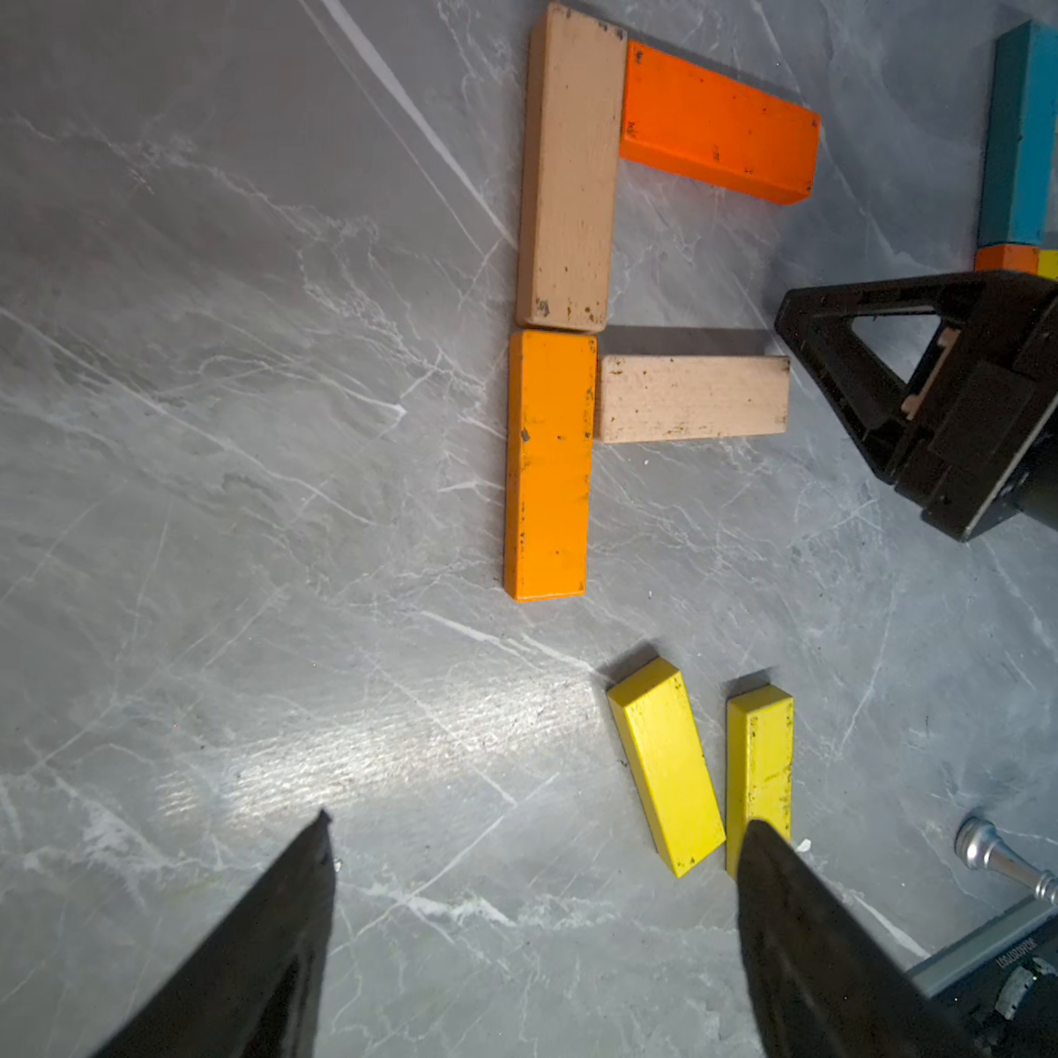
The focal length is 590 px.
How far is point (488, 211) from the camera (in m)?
0.197
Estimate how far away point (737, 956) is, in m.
0.310
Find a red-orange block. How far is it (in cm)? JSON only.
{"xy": [704, 126], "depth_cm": 21.0}
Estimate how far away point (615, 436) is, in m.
0.214
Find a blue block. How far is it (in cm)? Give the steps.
Position in the image: (1027, 49)
Edges: (987, 132), (1054, 140)
Size in pixels = √((1054 - 987)² + (140 - 132)²) = 67 px
Actual size ≈ 3.1 cm
Distance from the camera = focal length · actual size / size in pixels = 590 · 3.1 / 67 = 27.3 cm
